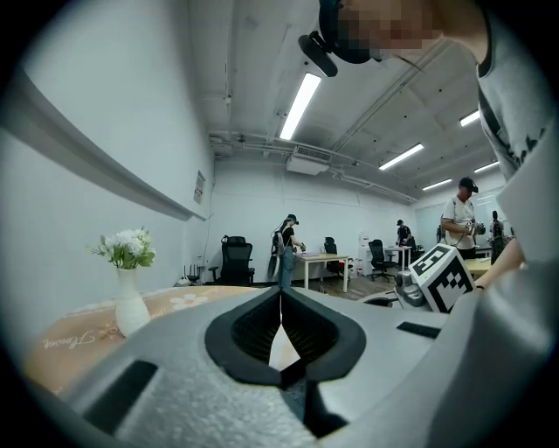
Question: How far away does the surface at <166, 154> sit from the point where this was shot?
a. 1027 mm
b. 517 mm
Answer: a

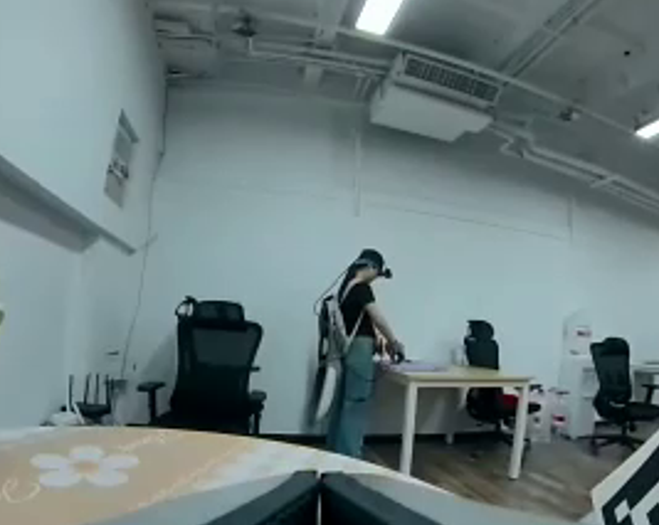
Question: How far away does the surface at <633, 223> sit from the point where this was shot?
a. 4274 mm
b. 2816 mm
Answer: a

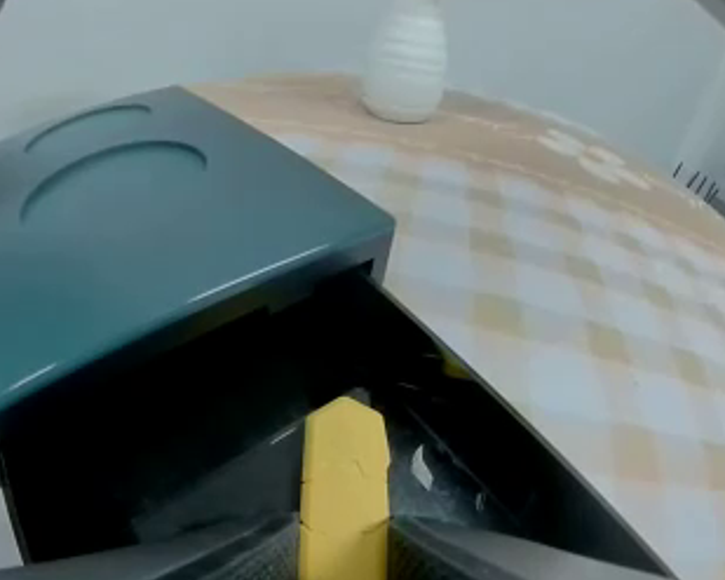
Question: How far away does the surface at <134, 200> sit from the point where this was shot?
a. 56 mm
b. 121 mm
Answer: b

